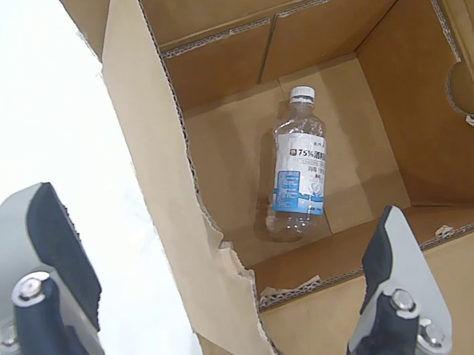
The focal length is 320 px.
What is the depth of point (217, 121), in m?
0.419
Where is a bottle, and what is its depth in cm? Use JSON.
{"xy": [296, 205], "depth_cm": 35.4}
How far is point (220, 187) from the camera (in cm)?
41.6
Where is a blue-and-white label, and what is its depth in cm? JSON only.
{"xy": [299, 169], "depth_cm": 35.8}
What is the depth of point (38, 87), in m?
0.424
